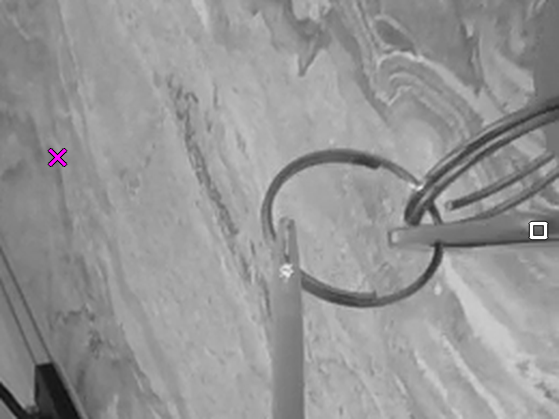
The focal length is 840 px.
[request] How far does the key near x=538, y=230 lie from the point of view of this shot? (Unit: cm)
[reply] roughly 15.5 centimetres
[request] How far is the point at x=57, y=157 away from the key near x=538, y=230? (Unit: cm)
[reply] roughly 35.1 centimetres
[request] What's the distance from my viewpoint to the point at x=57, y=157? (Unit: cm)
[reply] roughly 46.0 centimetres
